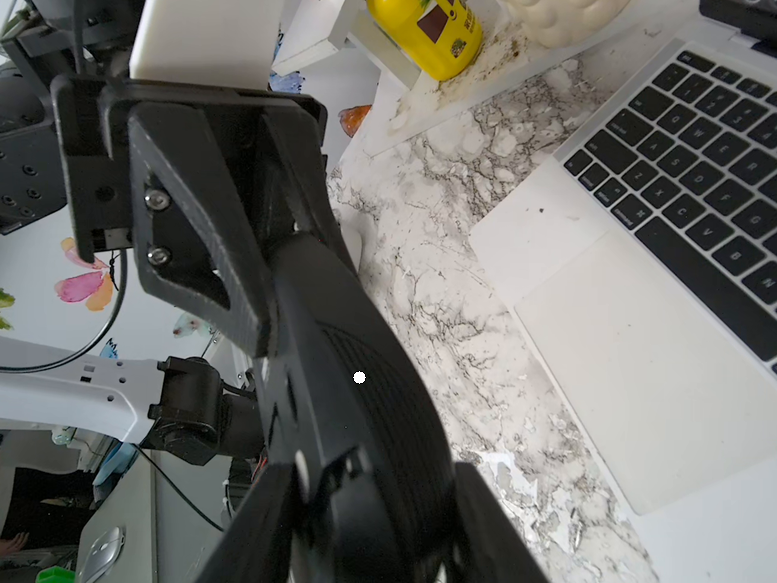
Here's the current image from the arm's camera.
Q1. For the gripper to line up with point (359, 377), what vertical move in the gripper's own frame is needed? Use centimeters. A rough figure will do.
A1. up 3 cm

